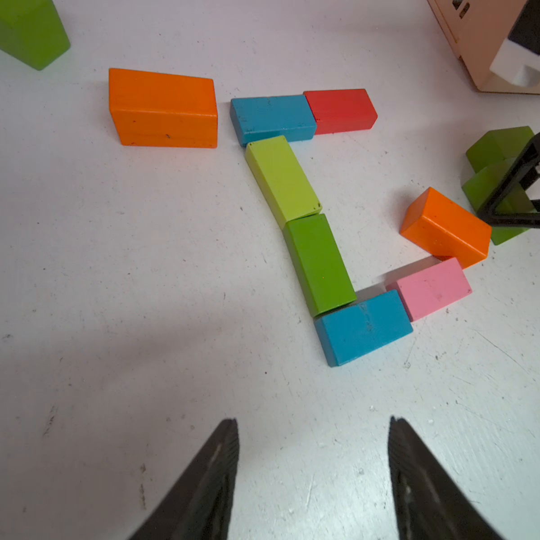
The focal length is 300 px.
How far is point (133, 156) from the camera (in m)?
0.196
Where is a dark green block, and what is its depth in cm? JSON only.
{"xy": [319, 264], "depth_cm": 19.5}
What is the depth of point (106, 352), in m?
0.157
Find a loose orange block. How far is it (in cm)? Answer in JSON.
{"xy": [162, 106], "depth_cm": 18.0}
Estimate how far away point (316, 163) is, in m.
0.240
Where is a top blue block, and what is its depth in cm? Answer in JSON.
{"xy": [272, 118], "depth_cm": 22.2}
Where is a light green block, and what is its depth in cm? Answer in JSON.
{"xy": [281, 181], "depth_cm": 20.7}
